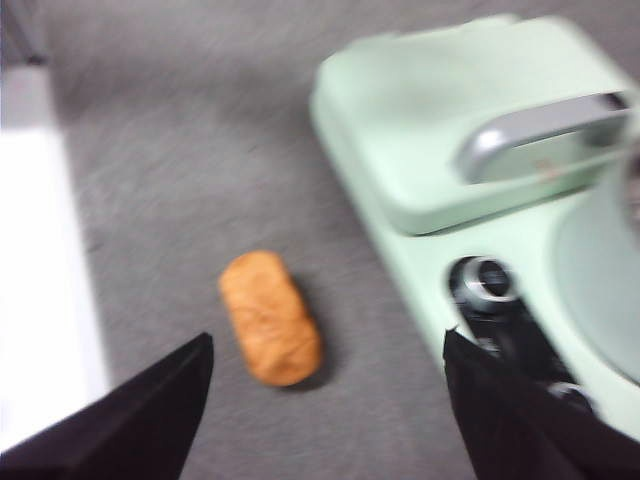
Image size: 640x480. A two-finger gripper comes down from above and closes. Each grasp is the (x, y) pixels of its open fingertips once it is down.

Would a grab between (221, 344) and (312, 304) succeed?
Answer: Yes

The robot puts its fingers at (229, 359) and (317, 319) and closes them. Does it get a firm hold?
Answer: Yes

